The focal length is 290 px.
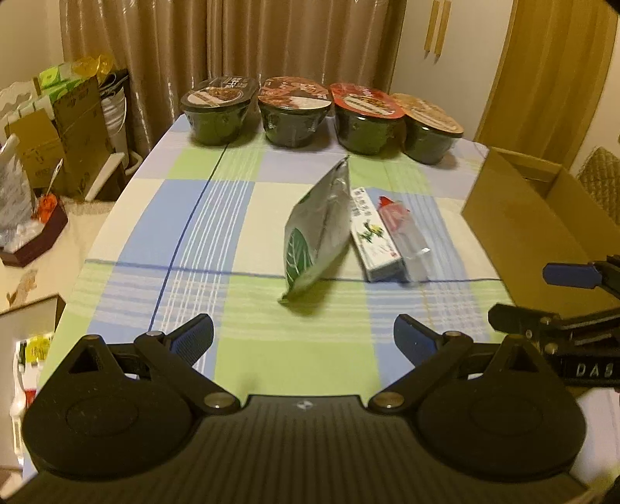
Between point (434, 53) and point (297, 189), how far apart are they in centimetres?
83.7

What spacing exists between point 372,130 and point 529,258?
316mm

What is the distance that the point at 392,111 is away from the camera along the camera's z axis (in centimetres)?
45.4

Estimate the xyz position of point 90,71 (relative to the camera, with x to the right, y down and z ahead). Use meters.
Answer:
(-0.872, -0.715, 0.734)

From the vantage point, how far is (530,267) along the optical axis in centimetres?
27.9

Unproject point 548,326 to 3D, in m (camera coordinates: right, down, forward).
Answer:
(0.127, 0.040, 0.113)

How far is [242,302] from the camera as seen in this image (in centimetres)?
28.0

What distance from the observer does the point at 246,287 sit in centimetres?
29.1

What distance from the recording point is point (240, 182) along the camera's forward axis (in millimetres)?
406

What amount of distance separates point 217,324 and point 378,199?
283 millimetres

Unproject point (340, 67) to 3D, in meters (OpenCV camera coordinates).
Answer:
(0.142, -0.866, 1.166)

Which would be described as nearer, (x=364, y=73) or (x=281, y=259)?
(x=281, y=259)

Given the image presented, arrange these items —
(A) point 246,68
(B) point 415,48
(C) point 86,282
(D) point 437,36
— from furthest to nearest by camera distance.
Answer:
(A) point 246,68, (B) point 415,48, (D) point 437,36, (C) point 86,282

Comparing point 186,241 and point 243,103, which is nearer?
point 186,241

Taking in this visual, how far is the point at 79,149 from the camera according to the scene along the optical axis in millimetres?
693

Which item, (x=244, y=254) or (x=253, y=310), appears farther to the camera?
(x=244, y=254)

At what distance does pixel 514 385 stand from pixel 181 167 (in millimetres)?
473

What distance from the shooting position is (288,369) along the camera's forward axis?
24.0 centimetres

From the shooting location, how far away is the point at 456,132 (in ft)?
1.47

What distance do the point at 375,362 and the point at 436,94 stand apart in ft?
3.05

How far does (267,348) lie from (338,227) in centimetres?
13.4

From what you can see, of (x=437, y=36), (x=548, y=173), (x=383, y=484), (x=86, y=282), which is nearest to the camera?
(x=383, y=484)

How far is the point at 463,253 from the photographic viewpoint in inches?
14.20
